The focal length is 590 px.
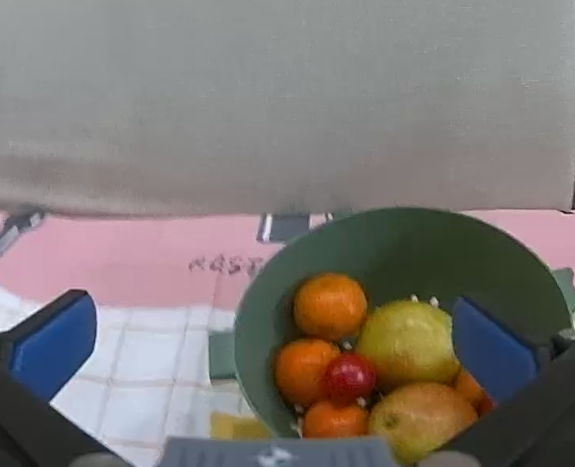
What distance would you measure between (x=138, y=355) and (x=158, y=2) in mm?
301

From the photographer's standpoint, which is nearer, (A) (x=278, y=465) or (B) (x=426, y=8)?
(A) (x=278, y=465)

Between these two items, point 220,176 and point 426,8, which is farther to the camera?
point 220,176

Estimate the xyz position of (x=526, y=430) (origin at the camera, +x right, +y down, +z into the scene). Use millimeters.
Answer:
(29, 25, 68)

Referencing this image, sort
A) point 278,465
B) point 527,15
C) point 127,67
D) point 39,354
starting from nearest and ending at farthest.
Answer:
point 278,465 → point 39,354 → point 527,15 → point 127,67

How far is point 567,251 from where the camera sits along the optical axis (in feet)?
1.480

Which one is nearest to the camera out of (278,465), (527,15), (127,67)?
(278,465)

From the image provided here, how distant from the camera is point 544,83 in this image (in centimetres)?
47.7

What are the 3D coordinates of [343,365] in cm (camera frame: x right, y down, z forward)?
(3.2, 7.6, 33.6)

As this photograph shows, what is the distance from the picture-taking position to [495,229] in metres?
0.362

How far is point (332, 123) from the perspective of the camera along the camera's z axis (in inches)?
19.96

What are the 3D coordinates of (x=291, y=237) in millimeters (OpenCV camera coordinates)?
(4, 3, 505)

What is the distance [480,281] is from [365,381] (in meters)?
0.114

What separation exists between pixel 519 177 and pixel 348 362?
0.905 ft

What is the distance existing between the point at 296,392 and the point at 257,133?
0.814 ft

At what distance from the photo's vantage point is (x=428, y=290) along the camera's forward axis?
41.2cm

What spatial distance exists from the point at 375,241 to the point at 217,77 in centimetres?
21.2

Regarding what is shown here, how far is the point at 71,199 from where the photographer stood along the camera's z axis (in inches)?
22.01

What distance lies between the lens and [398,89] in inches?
19.36

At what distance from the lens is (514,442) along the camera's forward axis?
0.215 feet

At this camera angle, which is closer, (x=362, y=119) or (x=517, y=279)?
(x=517, y=279)

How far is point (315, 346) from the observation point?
1.176 ft

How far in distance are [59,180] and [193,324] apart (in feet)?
0.766
